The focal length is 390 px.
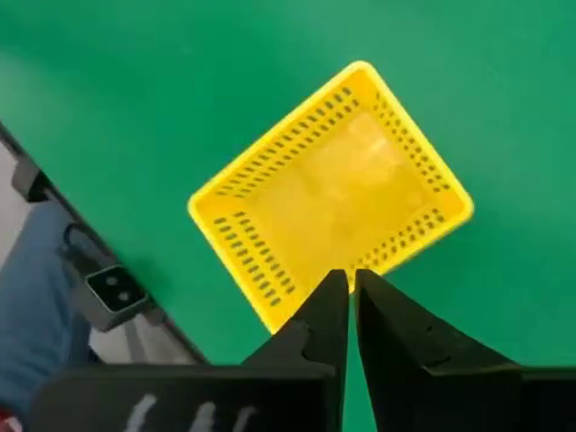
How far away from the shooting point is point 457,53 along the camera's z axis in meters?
0.256

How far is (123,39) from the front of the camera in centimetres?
33.5

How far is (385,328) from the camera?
0.072m

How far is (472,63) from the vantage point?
9.98 inches

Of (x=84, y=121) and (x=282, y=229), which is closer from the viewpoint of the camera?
(x=282, y=229)

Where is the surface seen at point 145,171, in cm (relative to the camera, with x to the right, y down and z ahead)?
(-12.2, -3.9, 34.3)

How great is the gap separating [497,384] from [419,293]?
10.25 inches

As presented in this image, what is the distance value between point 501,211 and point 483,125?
60mm

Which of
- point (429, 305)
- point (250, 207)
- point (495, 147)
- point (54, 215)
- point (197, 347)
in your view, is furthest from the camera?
point (54, 215)

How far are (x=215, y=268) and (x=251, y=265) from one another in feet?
0.221

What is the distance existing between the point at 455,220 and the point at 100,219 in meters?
0.306

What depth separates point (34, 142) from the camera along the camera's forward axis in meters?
0.379

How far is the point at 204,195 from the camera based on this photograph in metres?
0.264

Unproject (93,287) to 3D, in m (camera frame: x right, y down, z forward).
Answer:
(-0.159, 0.059, 0.326)

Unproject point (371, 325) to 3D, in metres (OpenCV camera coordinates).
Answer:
(0.018, 0.024, 0.083)

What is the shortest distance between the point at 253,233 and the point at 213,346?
0.385ft

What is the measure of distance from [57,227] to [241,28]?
257 mm

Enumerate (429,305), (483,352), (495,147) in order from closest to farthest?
(483,352)
(495,147)
(429,305)

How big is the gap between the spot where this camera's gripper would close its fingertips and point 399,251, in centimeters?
13.5

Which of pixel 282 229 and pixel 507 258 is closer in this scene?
pixel 507 258

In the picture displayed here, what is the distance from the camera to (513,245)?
0.259 m

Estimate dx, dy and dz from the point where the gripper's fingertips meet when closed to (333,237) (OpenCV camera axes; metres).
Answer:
(0.018, -0.003, 0.188)

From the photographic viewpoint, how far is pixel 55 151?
14.64 inches

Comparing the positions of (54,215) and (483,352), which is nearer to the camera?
(483,352)

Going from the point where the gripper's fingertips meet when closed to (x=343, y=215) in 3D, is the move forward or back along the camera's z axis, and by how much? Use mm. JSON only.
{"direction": "forward", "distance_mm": 184}

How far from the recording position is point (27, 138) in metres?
0.381

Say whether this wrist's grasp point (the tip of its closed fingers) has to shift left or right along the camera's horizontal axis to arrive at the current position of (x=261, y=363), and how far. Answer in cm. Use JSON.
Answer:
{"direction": "left", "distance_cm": 2.1}
